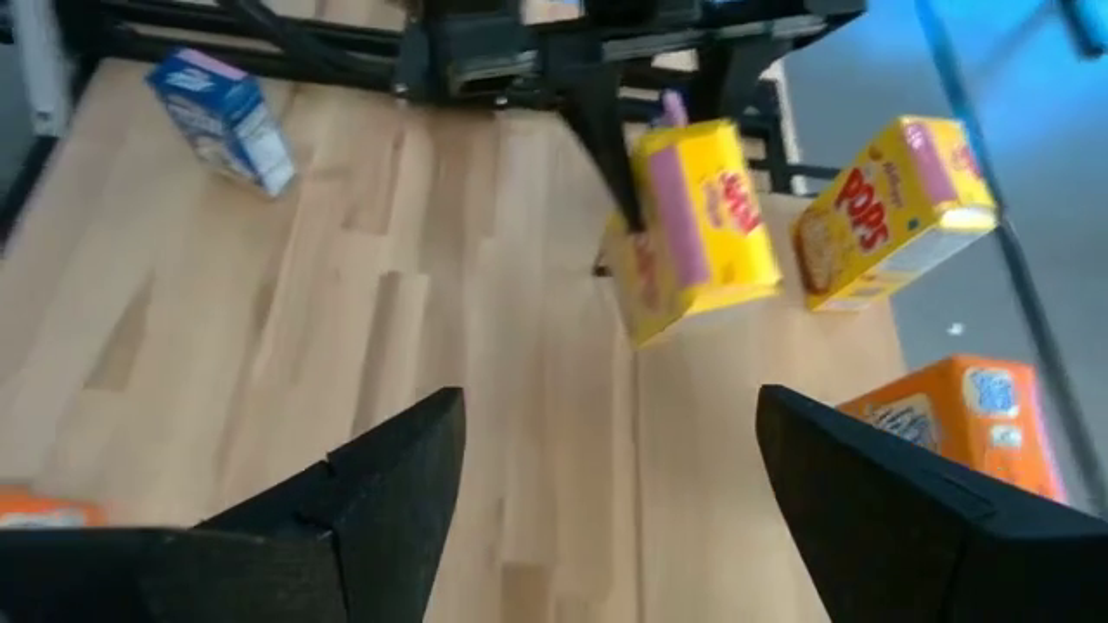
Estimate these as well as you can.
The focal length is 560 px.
Input: To grasp the yellow box near column 906, row 206, what opening width is needed (cm)? Answer in JSON.
Output: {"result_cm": 7.9}
Input: Length of the yellow box near column 906, row 206 (cm)? Answer in JSON.
Output: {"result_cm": 12.3}
Input: Please report the distance between the lens and the yellow box near column 906, row 206. In cm, please. Answer in JSON.
Output: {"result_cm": 31.4}
Input: Distance, the orange box near column 959, row 407 to the yellow box near column 906, row 206 (cm)? Answer in JSON.
Output: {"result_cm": 12.2}
